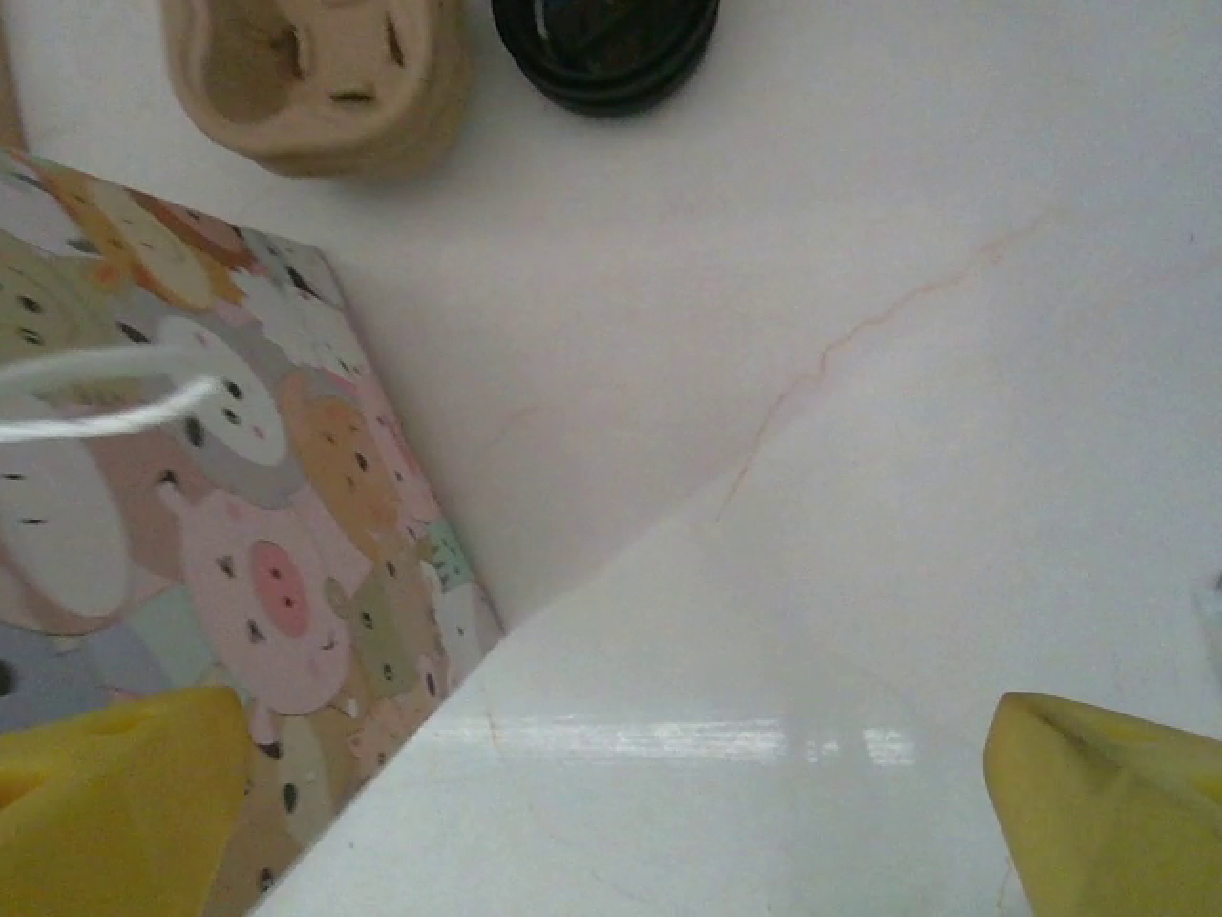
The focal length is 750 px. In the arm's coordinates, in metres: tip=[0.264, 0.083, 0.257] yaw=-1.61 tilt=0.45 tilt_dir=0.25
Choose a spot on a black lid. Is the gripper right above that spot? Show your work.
Black lid: at (602, 42)
Where the gripper would land: (690, 512)
Gap right in the image ~ -0.036 m
Gap up in the image ~ 0.195 m
Image right, in the arm's axes = (cos(yaw), sin(yaw)) = (cos(-1.61), sin(-1.61)) = (-0.039, -0.999)
Image up, in the arm's axes = (-sin(yaw), cos(yaw)) = (0.999, -0.039)
Move = gap right * image right + gap up * image up = -0.036 * (-0.039, -0.999) + 0.195 * (0.999, -0.039) = (0.196, 0.028) m
Goal = tip + move = (0.264, 0.083) + (0.196, 0.028) = (0.460, 0.111) m
Length of the move = sqrt(0.196**2 + 0.028**2) = 0.198 m
Lined up (within 0.02 m)? 0.198 >= 0.02, so no
